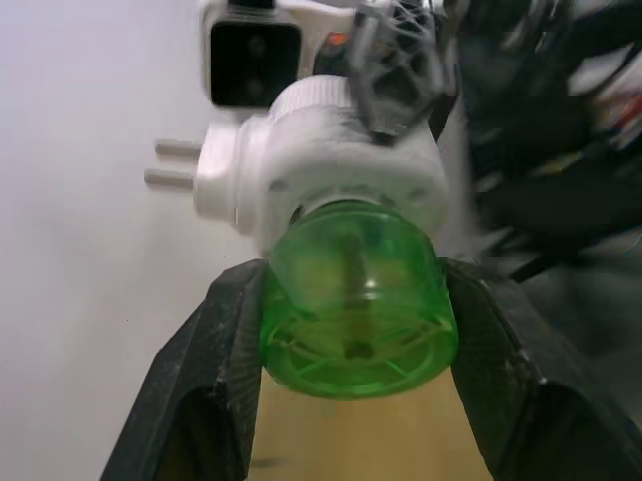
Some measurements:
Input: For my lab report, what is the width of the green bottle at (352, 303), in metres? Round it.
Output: 0.04 m.
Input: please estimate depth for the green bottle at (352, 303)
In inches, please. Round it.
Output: 3 in.
